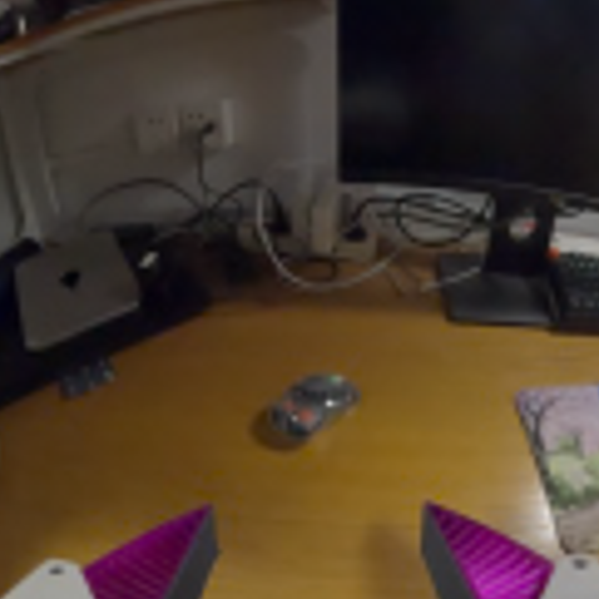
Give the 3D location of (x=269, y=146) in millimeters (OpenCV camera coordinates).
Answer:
(-54, -274, 735)

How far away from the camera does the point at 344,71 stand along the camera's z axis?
1.438 feet

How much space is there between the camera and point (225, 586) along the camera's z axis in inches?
11.53

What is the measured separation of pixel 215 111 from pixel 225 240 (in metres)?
0.230

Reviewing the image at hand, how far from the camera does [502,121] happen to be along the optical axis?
43.4cm

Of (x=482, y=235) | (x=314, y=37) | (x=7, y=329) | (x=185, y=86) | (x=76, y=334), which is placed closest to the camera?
(x=76, y=334)

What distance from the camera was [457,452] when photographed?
39.4 centimetres

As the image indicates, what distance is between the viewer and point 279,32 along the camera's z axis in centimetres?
61.5

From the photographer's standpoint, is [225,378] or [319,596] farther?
[225,378]

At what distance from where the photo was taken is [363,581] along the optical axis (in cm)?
29.2

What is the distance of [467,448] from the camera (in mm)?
397

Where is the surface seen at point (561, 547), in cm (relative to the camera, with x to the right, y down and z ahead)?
(23.7, 21.7, 28.9)

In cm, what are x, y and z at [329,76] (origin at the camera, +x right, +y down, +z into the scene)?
(4.4, -37.0, 64.6)

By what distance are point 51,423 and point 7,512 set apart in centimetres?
13.0

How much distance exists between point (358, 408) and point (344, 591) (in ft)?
0.668

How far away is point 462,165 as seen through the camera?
1.551 feet

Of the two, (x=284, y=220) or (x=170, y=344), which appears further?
(x=284, y=220)

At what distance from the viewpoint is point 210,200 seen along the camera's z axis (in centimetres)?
80.7

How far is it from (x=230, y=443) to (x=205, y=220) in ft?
1.585

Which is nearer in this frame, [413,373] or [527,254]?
[413,373]

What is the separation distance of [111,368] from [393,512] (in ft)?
1.243

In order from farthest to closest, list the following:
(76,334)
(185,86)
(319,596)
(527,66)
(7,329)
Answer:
(185,86) → (7,329) → (76,334) → (527,66) → (319,596)

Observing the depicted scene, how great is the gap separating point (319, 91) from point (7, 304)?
0.620 meters
